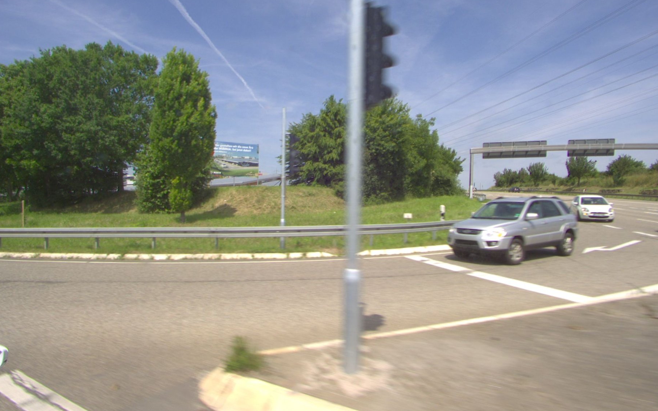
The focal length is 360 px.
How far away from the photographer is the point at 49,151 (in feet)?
80.3

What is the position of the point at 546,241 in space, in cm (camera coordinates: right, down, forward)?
(598, 95, 988)

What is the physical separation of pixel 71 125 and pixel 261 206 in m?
13.6

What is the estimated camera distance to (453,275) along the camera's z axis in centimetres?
802

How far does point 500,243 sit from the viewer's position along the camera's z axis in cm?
887

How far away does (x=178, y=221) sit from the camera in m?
16.9

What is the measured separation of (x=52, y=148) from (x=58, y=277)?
833 inches

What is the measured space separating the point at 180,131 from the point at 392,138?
59.8 ft

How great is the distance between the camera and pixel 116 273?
333 inches

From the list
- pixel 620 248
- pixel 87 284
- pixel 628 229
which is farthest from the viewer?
pixel 628 229

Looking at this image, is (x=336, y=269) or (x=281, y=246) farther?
(x=281, y=246)

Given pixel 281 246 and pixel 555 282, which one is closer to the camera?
pixel 555 282

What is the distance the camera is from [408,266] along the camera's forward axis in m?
9.07

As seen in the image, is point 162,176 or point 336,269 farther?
point 162,176

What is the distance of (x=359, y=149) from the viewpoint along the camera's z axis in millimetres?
2871

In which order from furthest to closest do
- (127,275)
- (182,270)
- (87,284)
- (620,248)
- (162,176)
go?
(162,176) > (620,248) > (182,270) > (127,275) > (87,284)

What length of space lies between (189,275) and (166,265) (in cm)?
189

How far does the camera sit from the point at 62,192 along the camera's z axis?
29733mm

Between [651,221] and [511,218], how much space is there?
60.5 ft

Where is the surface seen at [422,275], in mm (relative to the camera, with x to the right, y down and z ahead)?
(2104, 1528, 8032)

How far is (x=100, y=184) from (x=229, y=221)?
59.9 feet

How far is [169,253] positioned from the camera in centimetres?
1075

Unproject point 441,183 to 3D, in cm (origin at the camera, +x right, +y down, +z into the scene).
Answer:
(1475, -270, 4687)
